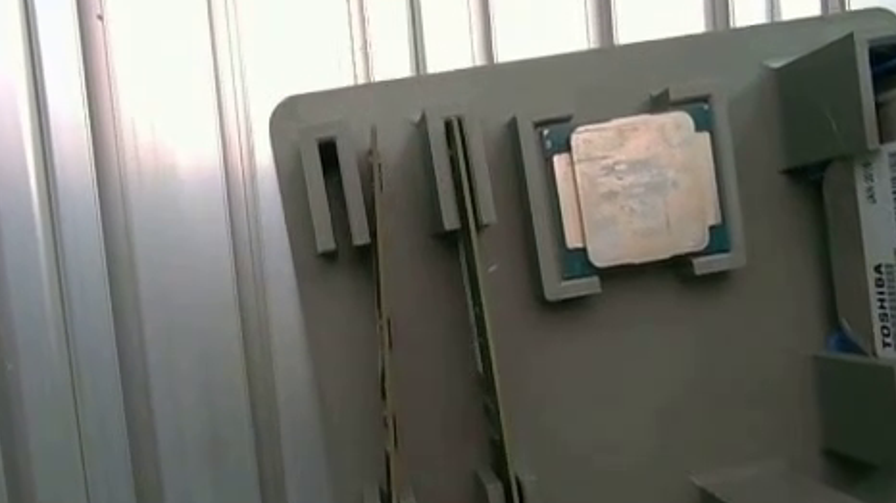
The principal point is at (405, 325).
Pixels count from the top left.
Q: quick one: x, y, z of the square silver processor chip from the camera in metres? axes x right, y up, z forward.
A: (0.072, 0.048, 0.227)
